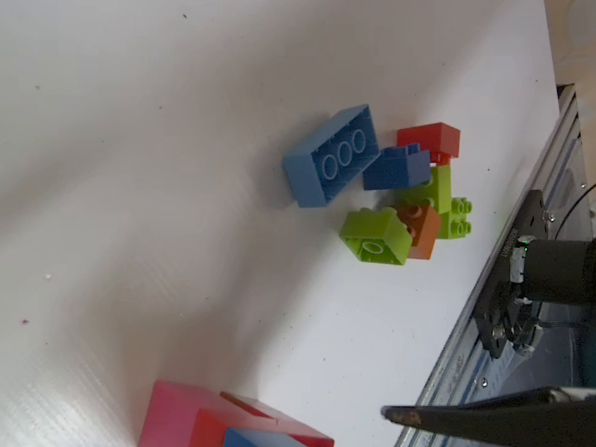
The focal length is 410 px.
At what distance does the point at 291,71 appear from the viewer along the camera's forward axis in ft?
0.824

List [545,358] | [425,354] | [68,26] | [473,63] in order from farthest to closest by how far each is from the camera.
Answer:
[545,358], [473,63], [425,354], [68,26]

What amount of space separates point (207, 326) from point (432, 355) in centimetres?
25.5

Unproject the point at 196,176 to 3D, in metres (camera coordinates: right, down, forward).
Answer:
(-0.051, -0.021, 0.199)

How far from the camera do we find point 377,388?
1.087 feet

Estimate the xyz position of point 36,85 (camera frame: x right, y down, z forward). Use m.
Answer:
(-0.099, -0.050, 0.141)

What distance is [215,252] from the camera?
20.9cm

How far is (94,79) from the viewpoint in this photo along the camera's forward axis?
159mm

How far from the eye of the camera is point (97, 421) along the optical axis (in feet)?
0.523

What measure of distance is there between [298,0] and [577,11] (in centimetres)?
54.6

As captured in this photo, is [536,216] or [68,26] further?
[536,216]

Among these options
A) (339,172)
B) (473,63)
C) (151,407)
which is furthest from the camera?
(473,63)

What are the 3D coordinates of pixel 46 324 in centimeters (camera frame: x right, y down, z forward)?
(-9.9, 3.7, 14.3)

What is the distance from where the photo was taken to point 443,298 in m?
0.412

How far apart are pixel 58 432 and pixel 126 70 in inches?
5.75

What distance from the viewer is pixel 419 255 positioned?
31.5cm

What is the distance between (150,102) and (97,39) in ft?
0.105

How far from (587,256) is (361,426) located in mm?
290

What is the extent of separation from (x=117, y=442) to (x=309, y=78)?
0.216 meters

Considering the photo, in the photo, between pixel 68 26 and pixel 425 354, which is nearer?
pixel 68 26

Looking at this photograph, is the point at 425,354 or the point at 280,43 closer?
the point at 280,43

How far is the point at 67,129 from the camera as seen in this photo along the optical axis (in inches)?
5.89

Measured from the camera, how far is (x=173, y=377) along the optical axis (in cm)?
19.0
